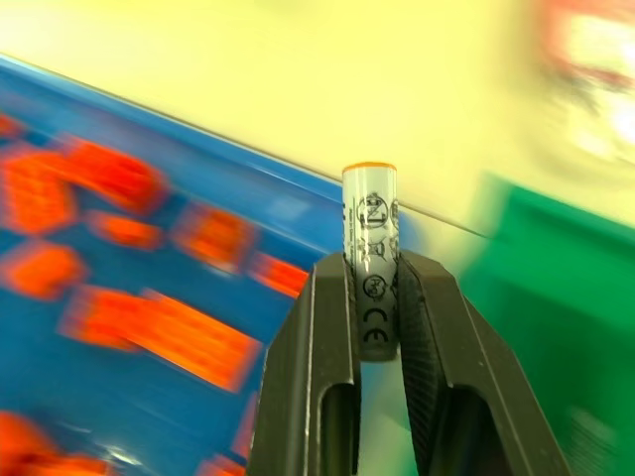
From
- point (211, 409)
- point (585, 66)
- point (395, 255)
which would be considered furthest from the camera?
point (585, 66)

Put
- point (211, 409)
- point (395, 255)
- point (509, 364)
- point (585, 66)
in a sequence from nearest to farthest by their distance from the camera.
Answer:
point (509, 364)
point (395, 255)
point (211, 409)
point (585, 66)

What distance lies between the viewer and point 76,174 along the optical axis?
248 mm

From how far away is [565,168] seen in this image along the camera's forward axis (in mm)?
248

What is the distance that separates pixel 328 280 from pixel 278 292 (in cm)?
14.1

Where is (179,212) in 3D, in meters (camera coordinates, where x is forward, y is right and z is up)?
(0.239, -0.082, 0.015)

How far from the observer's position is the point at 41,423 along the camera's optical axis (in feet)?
0.625

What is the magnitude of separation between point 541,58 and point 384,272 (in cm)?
26.9

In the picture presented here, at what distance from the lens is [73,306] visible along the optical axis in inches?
8.48

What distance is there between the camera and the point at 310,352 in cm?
6.2

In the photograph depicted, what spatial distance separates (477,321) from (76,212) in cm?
24.8

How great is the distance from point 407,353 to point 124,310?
18.4 centimetres

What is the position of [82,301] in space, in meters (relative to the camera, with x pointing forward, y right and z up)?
(0.217, -0.129, -0.036)

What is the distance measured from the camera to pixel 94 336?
209 millimetres

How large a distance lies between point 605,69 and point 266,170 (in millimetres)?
246

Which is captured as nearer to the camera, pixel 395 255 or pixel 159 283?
pixel 395 255

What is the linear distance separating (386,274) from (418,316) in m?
0.019

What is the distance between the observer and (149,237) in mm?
232

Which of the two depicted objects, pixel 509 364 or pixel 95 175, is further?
pixel 95 175

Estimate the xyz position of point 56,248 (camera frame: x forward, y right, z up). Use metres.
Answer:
(0.231, -0.153, -0.006)

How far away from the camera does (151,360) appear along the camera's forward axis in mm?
204

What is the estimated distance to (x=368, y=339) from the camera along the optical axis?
0.286ft

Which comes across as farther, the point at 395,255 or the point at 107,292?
the point at 107,292
